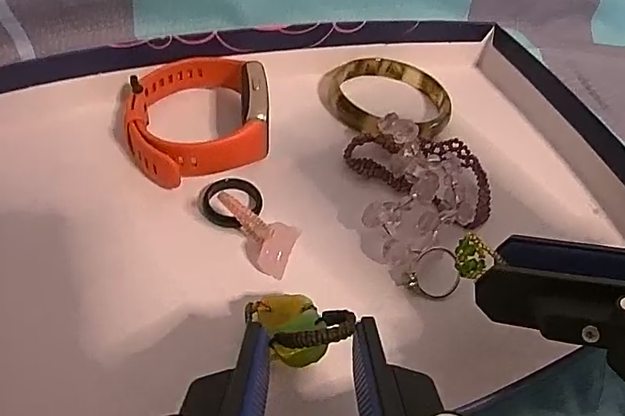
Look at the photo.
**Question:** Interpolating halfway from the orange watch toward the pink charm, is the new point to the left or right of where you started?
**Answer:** right

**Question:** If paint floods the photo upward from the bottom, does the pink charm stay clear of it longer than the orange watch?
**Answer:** no

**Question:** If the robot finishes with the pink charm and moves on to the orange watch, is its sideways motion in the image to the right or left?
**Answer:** left

